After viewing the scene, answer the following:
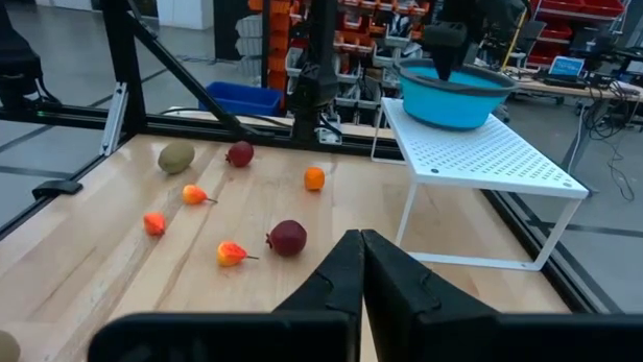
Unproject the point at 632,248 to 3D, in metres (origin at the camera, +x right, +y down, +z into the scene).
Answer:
(1.903, 0.415, 2.016)

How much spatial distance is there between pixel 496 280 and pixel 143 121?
2.357ft

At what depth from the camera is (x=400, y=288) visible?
6.6 cm

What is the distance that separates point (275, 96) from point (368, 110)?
67.5 centimetres

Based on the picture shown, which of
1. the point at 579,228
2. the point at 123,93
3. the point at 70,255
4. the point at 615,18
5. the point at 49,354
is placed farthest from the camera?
the point at 615,18

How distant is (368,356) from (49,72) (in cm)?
410.5

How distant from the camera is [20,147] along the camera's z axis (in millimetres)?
2230

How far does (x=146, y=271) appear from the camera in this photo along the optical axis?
1.317 feet

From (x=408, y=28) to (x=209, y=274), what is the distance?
6.900ft

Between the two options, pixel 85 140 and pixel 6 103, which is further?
pixel 85 140

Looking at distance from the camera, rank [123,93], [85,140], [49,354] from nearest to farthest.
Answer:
[49,354], [123,93], [85,140]

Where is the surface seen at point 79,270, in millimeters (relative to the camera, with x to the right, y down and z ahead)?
(-281, 104, 391)

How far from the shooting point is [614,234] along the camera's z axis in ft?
7.000

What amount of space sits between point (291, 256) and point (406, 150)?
0.209 m

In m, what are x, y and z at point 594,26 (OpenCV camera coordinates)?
(3.222, -1.825, 3.930)

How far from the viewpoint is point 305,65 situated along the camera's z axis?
0.678 m

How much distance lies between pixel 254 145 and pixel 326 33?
27.0cm

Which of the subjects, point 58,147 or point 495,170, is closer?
point 495,170

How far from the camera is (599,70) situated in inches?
93.57

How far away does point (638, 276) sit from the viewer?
5.873 feet

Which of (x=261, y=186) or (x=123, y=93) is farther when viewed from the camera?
(x=123, y=93)

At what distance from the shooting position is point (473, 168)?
42.7cm

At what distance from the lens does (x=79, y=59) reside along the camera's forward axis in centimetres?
369.2
